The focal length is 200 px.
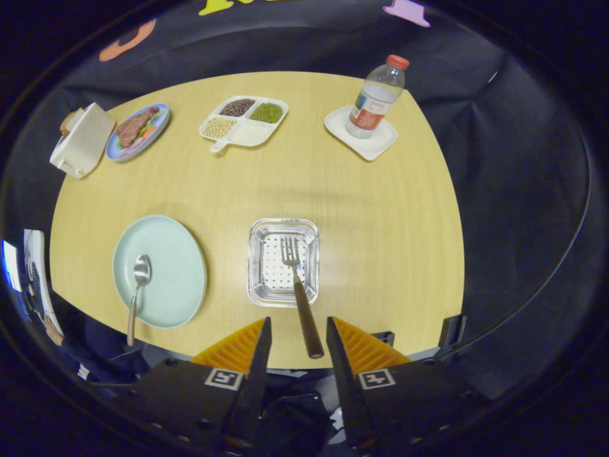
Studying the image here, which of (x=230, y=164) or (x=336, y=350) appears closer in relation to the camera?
(x=336, y=350)

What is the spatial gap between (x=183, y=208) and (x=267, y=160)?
176 mm

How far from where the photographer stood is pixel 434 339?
0.862ft

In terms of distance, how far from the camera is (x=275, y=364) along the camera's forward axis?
252 mm

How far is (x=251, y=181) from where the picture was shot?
0.329 metres

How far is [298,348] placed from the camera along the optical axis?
262 millimetres

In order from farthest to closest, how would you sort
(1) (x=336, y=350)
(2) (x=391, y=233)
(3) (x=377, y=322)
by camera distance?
(2) (x=391, y=233) > (3) (x=377, y=322) > (1) (x=336, y=350)

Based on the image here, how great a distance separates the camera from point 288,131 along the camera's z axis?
0.358 m

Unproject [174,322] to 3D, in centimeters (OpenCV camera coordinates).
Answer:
(-21.4, 17.5, 24.8)

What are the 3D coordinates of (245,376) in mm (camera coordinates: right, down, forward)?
(-26, 73, 62)

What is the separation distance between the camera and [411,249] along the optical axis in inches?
12.17

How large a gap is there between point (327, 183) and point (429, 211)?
0.659 feet

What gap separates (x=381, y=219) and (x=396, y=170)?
0.125 metres

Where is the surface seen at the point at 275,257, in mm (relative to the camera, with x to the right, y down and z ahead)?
(-42, 48, 292)

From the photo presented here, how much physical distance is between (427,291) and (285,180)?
32.7cm

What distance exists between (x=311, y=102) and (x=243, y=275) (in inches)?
17.16

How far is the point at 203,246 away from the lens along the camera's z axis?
11.74 inches

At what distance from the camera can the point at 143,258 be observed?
274 millimetres

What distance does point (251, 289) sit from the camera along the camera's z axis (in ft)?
0.749

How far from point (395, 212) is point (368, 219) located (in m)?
0.054

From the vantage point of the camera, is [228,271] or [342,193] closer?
[228,271]

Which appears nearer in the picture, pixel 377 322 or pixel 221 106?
pixel 377 322

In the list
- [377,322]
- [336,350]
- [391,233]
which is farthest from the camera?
[391,233]
